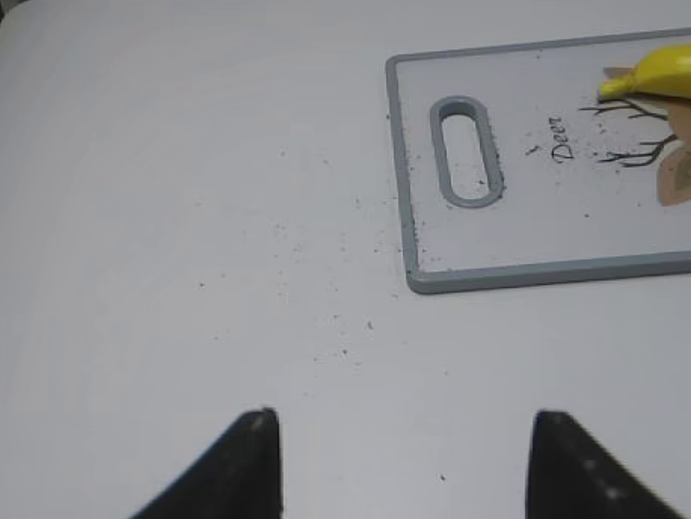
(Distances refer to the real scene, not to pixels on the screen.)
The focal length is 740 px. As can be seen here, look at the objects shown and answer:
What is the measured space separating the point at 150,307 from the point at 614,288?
0.870ft

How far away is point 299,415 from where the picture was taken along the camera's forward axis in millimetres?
379

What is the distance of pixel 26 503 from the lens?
364 millimetres

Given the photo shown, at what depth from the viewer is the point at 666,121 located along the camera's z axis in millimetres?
485

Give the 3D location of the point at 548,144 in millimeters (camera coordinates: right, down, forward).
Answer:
(133, -76, 481)

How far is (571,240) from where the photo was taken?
1.401 ft

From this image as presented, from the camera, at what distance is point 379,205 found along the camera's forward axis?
470 mm

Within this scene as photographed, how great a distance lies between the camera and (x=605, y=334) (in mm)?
391

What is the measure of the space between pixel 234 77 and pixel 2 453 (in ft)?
1.031

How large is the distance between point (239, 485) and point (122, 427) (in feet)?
1.028

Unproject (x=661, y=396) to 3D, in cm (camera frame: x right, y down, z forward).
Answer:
(15.9, 6.9, 36.4)

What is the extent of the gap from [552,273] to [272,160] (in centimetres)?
20.6

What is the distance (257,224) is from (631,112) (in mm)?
261

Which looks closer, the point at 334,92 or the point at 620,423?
the point at 620,423

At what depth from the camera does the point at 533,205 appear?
0.448m

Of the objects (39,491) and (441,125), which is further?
(441,125)

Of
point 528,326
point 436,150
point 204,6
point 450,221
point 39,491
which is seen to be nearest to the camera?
point 39,491

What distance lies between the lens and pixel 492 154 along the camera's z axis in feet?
1.576

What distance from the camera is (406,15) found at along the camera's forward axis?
0.605 metres

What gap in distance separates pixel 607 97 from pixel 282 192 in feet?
0.759

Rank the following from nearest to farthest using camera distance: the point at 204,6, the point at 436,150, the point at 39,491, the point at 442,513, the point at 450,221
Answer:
the point at 442,513 < the point at 39,491 < the point at 450,221 < the point at 436,150 < the point at 204,6

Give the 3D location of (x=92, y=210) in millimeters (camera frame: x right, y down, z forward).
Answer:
(-163, -32, 492)
